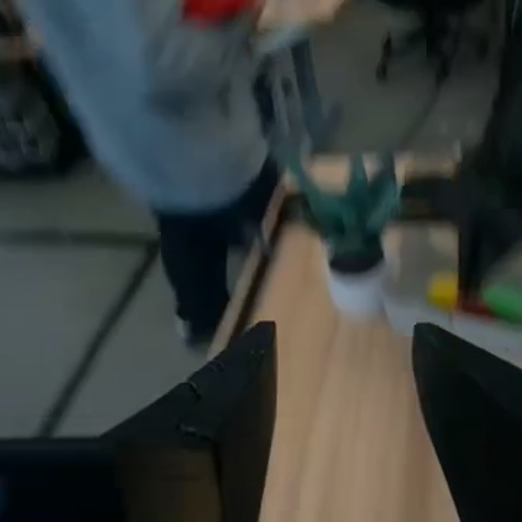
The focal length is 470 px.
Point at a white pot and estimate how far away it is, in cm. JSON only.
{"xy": [355, 289], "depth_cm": 64.6}
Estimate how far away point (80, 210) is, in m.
2.73
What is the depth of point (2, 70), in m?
2.63
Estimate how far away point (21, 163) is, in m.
3.01
